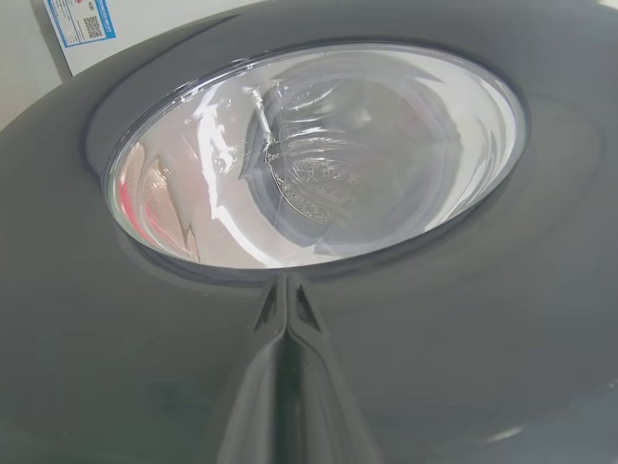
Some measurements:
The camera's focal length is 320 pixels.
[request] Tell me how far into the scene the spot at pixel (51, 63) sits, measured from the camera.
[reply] approx. 42.8 cm
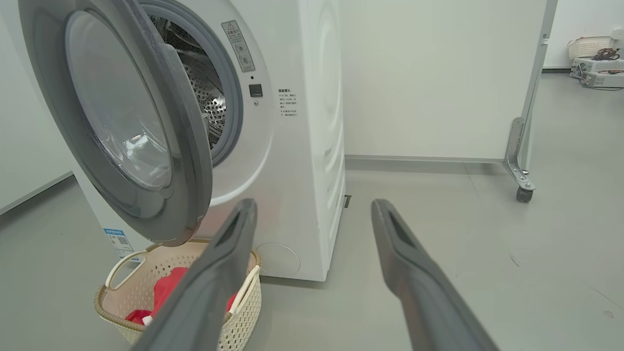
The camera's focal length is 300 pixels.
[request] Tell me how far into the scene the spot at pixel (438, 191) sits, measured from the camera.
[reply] approx. 104.7 cm
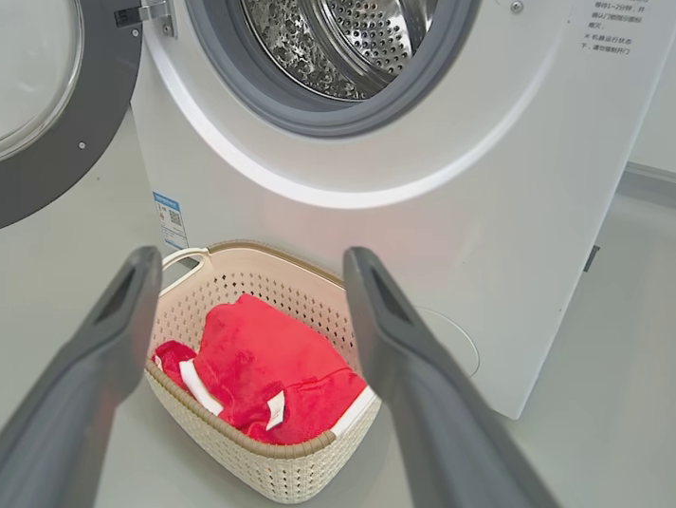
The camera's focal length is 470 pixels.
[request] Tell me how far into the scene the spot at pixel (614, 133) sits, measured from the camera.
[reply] approx. 37.1 cm
